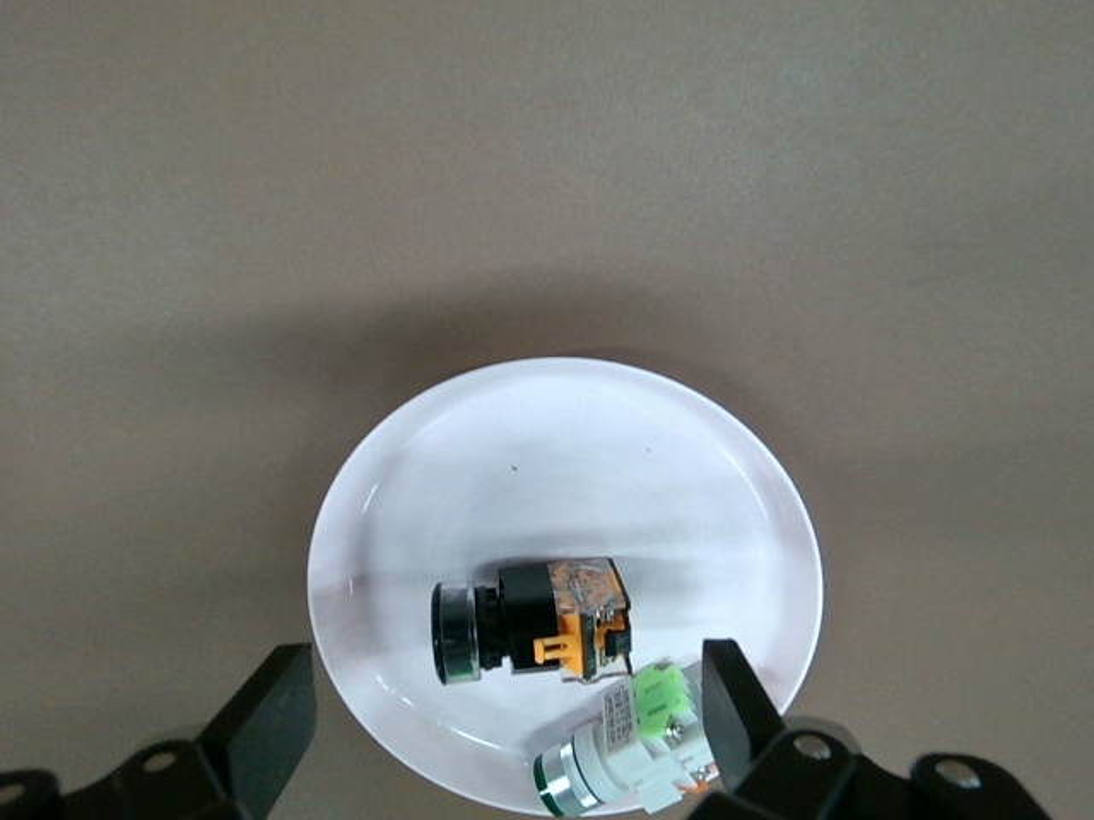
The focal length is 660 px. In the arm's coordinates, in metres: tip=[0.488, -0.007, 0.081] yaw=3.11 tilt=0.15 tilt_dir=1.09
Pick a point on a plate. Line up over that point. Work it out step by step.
Plate: pixel (564, 451)
Spot straight below the gripper: (534, 513)
Error right in the picture ≈ 0.011 m
Error up in the picture ≈ 0.025 m
Picture right, in the arm's axes = (cos(yaw), sin(yaw)) = (cos(3.11), sin(3.11)) = (-1.000, 0.032)
Picture up, in the arm's axes = (-sin(yaw), cos(yaw)) = (-0.032, -1.000)
Move = error right · picture right + error up · picture up = 0.011 · (-1.000, 0.032) + 0.025 · (-0.032, -1.000) = (-0.012, -0.025) m
Goal = tip + move = (0.488, -0.007) + (-0.012, -0.025) = (0.476, -0.032) m
Distance to move = √((-0.012)² + (-0.025)²) = 0.028 m
Lined up already (within 0.02 m)? 0.028 ≥ 0.02, so no
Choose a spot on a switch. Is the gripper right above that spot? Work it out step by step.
Switch: pixel (532, 620)
Spot straight below the gripper: (534, 513)
Error right in the picture ≈ 0.002 m
Error up in the picture ≈ -0.024 m
Picture right, in the arm's axes = (cos(yaw), sin(yaw)) = (cos(3.11), sin(3.11)) = (-1.000, 0.032)
Picture up, in the arm's axes = (-sin(yaw), cos(yaw)) = (-0.032, -1.000)
Move = error right · picture right + error up · picture up = 0.002 · (-1.000, 0.032) + (-0.024) · (-0.032, -1.000) = (-0.001, 0.024) m
Goal = tip + move = (0.488, -0.007) + (-0.001, 0.024) = (0.487, 0.017) m
Distance to move = √((-0.001)² + 0.024²) = 0.024 m
Lined up (within 0.02 m)? 0.024 ≥ 0.02, so no
